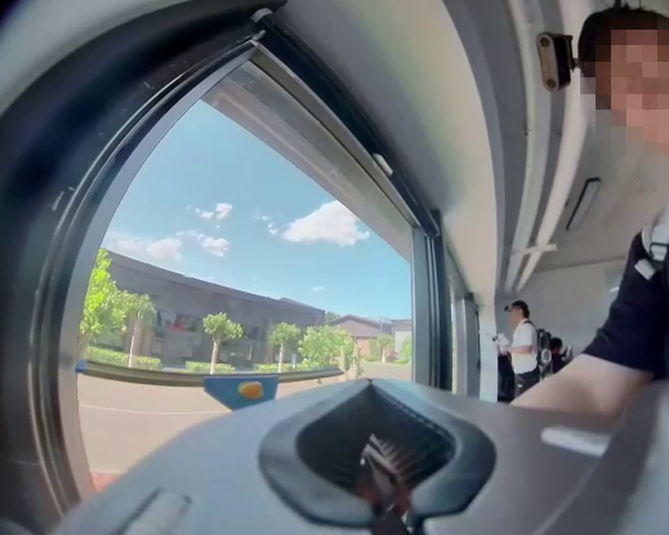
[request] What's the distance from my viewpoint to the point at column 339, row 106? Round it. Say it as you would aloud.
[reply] Thirty-three centimetres
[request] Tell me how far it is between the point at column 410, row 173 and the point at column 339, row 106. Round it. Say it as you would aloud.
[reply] Thirty-eight centimetres
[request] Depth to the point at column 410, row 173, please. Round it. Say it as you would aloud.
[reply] Sixty-one centimetres
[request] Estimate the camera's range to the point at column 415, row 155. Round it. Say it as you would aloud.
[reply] Fifty-four centimetres
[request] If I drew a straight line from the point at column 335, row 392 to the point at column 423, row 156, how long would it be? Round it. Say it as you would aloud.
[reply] Sixty-eight centimetres
